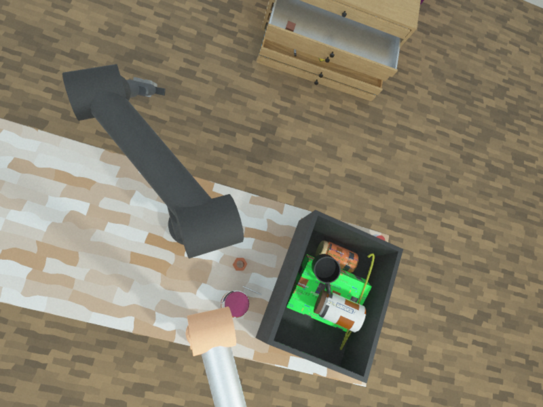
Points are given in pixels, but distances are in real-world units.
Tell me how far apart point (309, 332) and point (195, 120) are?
139.2cm

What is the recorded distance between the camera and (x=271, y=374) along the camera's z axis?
6.333 ft

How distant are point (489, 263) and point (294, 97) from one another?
1.571 meters

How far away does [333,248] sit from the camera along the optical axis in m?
1.229

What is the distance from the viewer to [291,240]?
4.192ft

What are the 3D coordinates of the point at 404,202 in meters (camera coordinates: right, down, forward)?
(0.803, -0.006, 2.332)

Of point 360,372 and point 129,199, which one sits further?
point 129,199

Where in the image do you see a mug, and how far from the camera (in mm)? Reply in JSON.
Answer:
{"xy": [326, 270], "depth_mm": 1143}

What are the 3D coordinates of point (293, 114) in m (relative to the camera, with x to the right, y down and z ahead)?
(0.132, -0.529, 2.303)

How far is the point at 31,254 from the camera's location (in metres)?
1.097

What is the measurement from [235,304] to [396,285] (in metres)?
1.383

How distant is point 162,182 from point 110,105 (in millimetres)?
196

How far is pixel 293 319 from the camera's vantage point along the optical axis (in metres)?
1.217

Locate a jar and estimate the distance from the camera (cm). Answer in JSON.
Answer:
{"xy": [339, 254], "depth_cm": 122.6}

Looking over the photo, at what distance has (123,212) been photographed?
1181 mm

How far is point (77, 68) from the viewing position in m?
2.075

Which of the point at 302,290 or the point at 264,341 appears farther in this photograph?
the point at 302,290

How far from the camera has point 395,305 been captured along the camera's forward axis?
2164 mm
